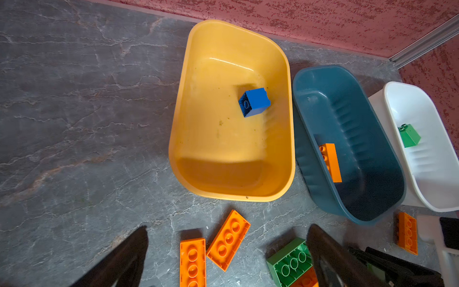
I'm trying to figure out which is smaller in real life, the yellow tub seen at <232, 153> or the long orange lego seen at <225, 244>. Which is it?

the long orange lego

Which side of the image would the dark blue lego seen at <254, 102> move toward on its way to the orange brick seen at <407, 222>, the left or the right?

right

If the gripper picked up the orange brick seen at <407, 222>, would it bring it closer to the camera or farther from the camera to place it at the long orange lego seen at <225, 244>?

closer

If the robot picked up the orange brick seen at <407, 222>, which horizontal direction would it need to carry it to reach the yellow tub seen at <232, 153>?

left

